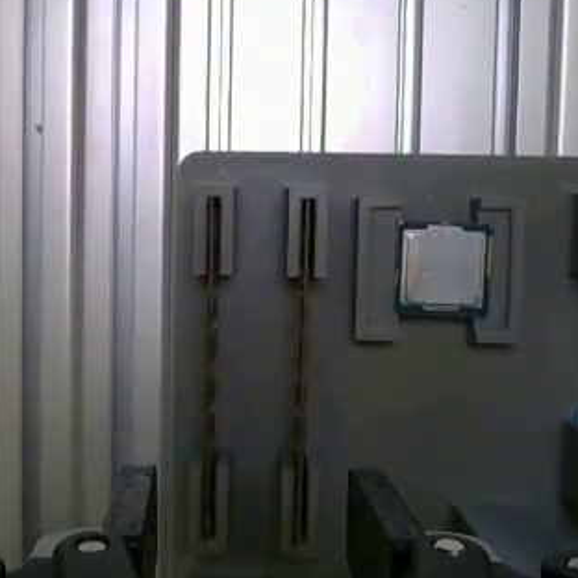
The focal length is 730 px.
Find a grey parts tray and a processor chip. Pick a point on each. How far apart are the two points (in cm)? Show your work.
Grey parts tray: pixel (456, 401), depth ≈ 29.8 cm
Processor chip: pixel (441, 254), depth ≈ 28.4 cm
Gap across the image ≈ 6.1 cm
Depth gap = 29.8 − 28.4 = 1.4 cm
Total distance = √(gap across the image² + depth gap²) = √(6.1² + 1.4²) = 6.3 cm
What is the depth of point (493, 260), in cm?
28.5
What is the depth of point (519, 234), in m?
0.283
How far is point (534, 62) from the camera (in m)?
0.297
